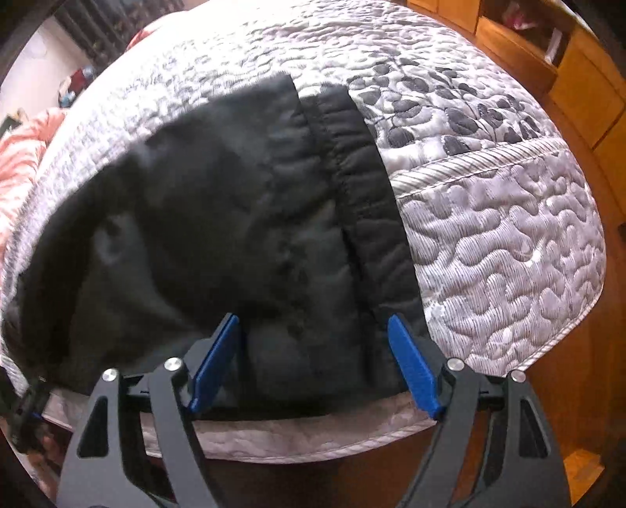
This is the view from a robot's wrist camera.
Pick the farther one: point [400, 204] or point [299, 389].
=> The more distant is point [400, 204].
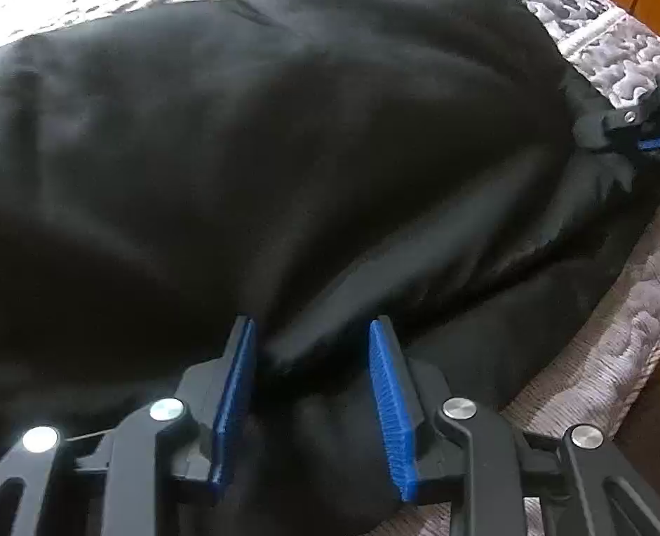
Pick the farther one: point [91, 403] or point [555, 29].
=> The more distant is point [555, 29].
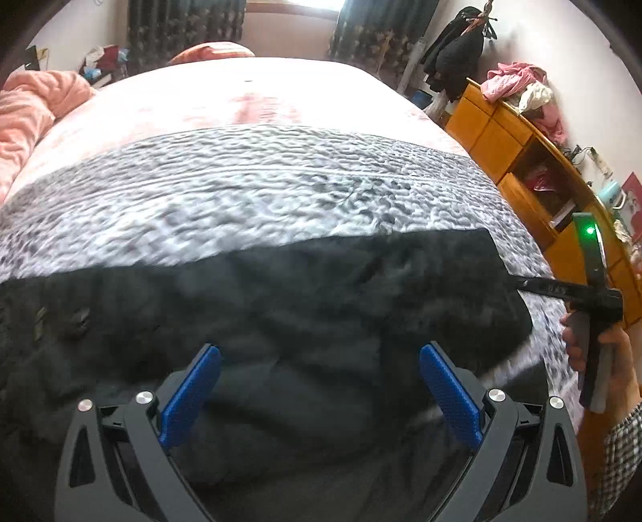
Pick the farther one: point [213, 258] or point [437, 225].
=> The more distant is point [437, 225].
